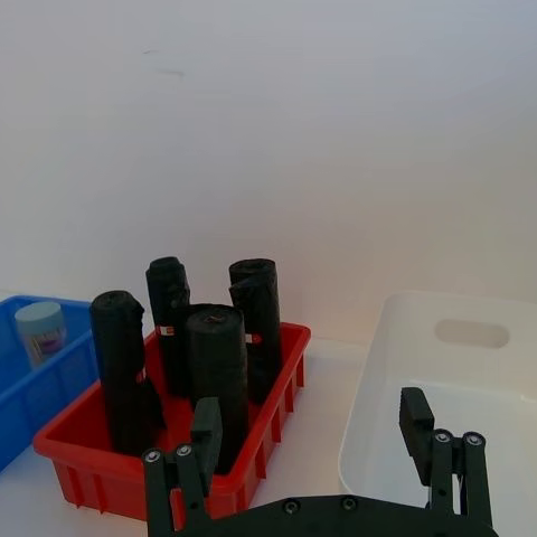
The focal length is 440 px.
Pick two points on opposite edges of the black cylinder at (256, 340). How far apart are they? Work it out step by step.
Real span ≈ 15.8 cm
Opposite edges: (251, 260), (261, 403)
Apparent span = √((261 − 251)² + (403 − 260)²) = 143 px
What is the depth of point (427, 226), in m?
0.526
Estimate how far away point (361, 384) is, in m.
0.351
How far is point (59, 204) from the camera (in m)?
0.665
